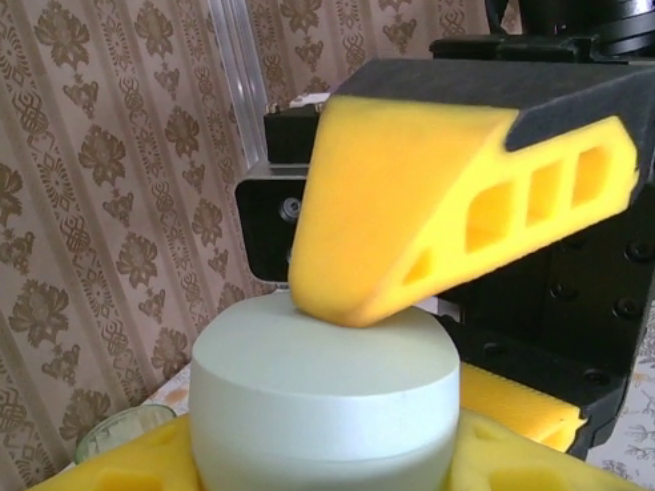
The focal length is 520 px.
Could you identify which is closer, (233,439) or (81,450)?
(233,439)

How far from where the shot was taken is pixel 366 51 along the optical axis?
735mm

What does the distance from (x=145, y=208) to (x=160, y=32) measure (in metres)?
0.241

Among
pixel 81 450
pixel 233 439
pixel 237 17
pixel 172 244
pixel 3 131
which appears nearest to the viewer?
pixel 233 439

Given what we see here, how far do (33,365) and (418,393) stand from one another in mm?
578

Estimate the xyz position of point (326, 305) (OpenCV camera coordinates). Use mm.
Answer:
(0, 9, 79)

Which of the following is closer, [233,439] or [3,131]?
[233,439]

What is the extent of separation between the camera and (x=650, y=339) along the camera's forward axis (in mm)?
556

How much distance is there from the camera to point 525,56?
4.88 inches

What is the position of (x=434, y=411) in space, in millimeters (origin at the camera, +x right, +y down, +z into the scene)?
(13, 21, 64)

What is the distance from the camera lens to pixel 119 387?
0.623 metres

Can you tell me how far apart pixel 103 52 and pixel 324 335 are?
2.138 ft

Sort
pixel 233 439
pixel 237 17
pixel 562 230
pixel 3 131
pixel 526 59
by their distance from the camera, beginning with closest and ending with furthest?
1. pixel 233 439
2. pixel 562 230
3. pixel 526 59
4. pixel 3 131
5. pixel 237 17

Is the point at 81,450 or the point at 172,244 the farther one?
the point at 172,244

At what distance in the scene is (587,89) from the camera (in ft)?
0.261

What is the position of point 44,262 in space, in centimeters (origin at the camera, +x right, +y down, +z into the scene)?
(-30.3, 1.9, 54.7)

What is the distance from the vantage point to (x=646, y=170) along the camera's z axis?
0.324 ft

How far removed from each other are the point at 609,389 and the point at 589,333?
15 mm

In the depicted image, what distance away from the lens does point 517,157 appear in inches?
2.98

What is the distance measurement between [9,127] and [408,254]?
56.9 cm

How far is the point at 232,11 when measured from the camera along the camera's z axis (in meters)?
0.785

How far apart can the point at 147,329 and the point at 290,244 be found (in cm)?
54.2

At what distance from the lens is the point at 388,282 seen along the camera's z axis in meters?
0.074
